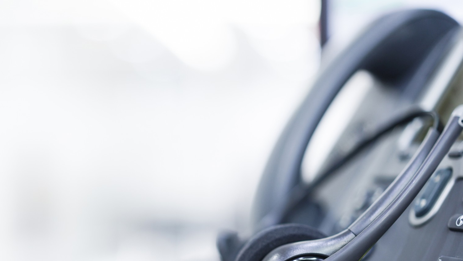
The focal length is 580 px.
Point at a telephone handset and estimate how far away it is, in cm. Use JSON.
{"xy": [372, 56], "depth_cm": 37.0}
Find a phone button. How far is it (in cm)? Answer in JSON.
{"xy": [431, 192], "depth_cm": 25.6}
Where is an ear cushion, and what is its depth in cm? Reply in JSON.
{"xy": [258, 255], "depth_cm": 24.5}
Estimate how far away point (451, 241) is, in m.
0.233
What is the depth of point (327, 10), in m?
0.439
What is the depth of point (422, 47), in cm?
35.9
